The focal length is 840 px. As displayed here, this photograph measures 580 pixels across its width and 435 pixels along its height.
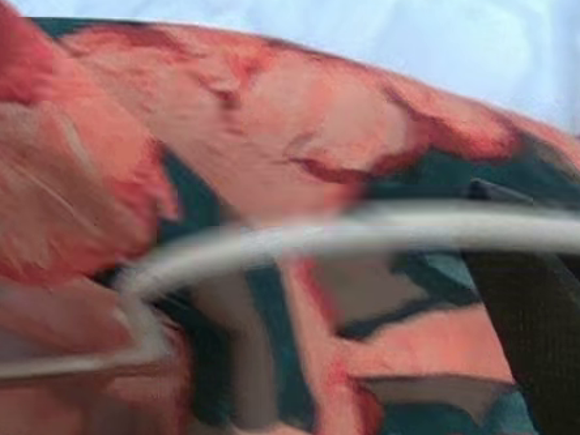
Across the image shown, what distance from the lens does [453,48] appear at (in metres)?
0.408

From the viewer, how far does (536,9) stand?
0.403 metres

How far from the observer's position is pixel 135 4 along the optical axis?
0.428 m

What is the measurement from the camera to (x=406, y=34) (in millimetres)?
414

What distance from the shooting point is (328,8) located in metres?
0.422

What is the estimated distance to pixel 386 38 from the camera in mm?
415

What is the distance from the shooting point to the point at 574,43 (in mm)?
395
